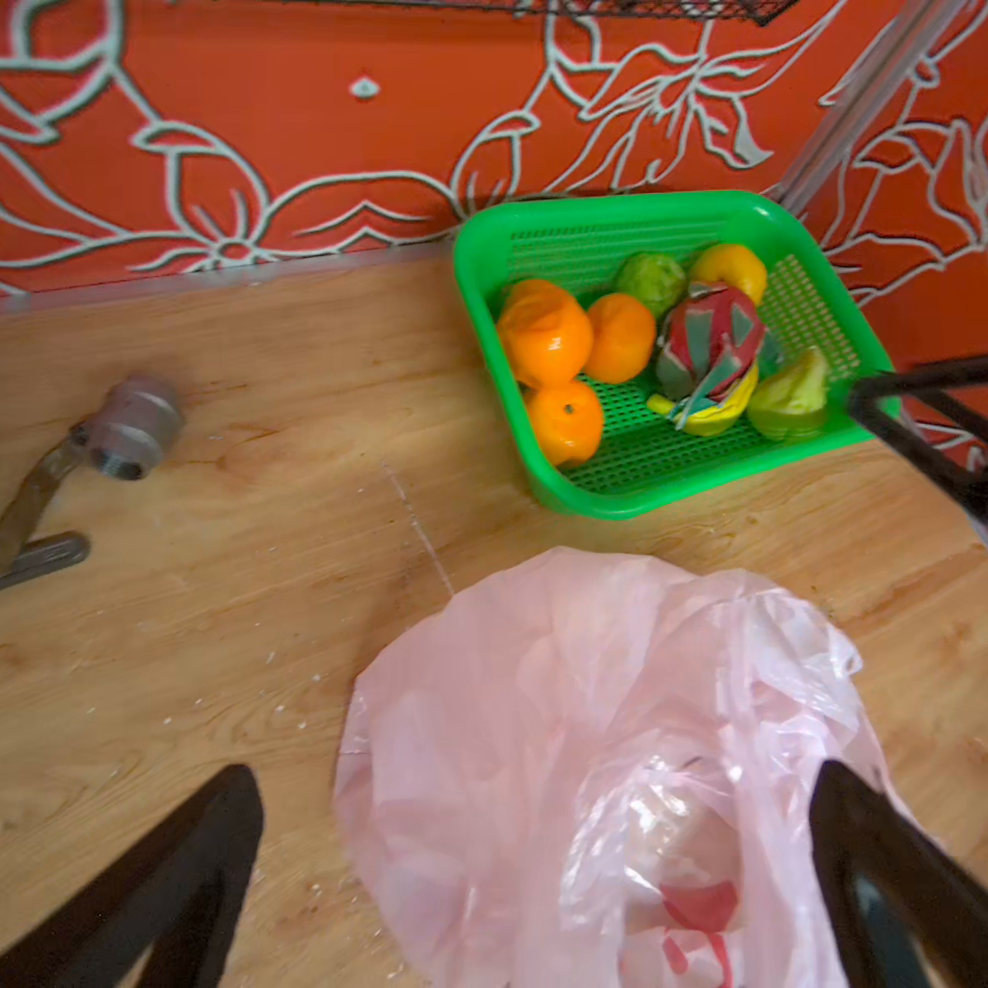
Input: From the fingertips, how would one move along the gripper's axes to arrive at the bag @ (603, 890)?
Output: right: 25 millimeters; down: 106 millimeters; forward: 43 millimeters
